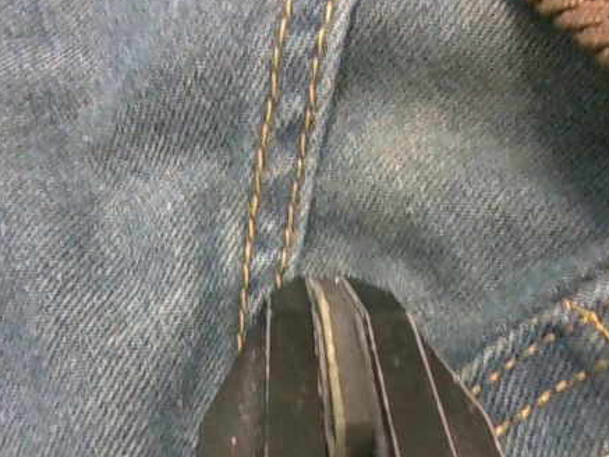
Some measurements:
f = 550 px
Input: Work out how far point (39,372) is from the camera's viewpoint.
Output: The depth of point (39,372) is 9.3 cm.
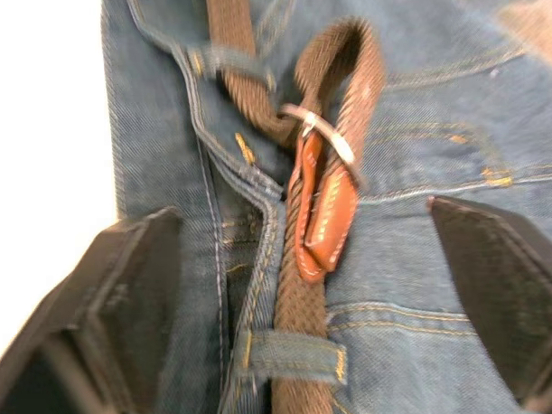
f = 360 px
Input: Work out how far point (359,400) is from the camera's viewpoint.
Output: The depth of point (359,400) is 11.6 cm.
